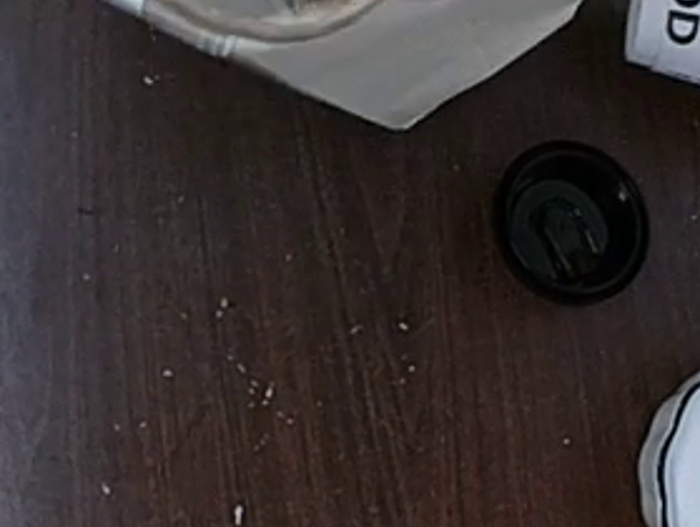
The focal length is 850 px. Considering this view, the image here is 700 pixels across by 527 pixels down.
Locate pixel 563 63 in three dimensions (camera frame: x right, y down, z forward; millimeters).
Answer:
(125, -115, 477)

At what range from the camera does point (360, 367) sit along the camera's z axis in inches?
16.69

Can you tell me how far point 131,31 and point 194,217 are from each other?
0.349 ft

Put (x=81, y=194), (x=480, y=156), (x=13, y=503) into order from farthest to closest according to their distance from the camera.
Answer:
(x=480, y=156) > (x=81, y=194) > (x=13, y=503)

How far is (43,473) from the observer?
0.384 meters

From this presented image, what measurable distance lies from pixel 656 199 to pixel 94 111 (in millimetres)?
317

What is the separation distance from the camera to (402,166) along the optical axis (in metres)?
0.446

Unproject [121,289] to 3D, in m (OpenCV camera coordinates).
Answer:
(-0.111, 0.014, 0.406)

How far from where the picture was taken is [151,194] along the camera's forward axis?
0.417 metres

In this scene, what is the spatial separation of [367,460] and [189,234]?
142 millimetres

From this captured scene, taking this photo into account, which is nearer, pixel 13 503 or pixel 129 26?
pixel 13 503

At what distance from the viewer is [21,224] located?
40.1 centimetres

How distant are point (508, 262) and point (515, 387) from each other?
67mm

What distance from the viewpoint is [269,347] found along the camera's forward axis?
417 millimetres

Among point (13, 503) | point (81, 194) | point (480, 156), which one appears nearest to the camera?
point (13, 503)

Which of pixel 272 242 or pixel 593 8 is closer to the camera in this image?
pixel 272 242

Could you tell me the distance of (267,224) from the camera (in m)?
0.426

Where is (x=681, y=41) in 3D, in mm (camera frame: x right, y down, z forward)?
(176, -114, 417)

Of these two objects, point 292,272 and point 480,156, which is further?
point 480,156

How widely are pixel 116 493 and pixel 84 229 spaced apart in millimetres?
130

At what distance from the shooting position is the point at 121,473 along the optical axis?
0.392 metres

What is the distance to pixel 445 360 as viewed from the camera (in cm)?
43.4

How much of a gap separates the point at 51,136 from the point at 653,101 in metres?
0.345
